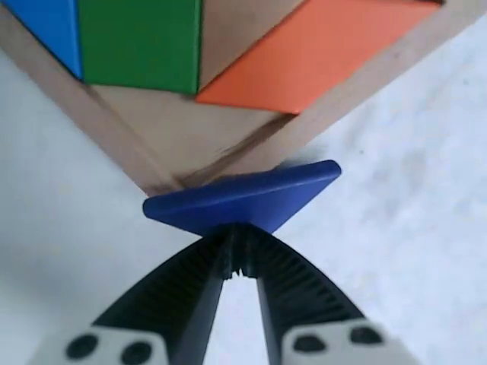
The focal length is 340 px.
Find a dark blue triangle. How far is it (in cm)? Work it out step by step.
Position in the image: (243, 196)
Edges: (157, 220), (319, 193)
Apparent size = √((319 - 157)² + (220 - 193)²) = 164 px
Actual size ≈ 5.8 cm
Depth = focal length · actual size / apparent size = 340 · 5.8 / 164 = 12.0 cm
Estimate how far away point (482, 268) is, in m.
0.15
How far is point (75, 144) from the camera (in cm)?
13.1
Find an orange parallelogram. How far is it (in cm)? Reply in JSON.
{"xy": [319, 49], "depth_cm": 11.0}
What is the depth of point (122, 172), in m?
0.14
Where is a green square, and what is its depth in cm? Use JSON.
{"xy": [141, 39], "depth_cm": 10.7}
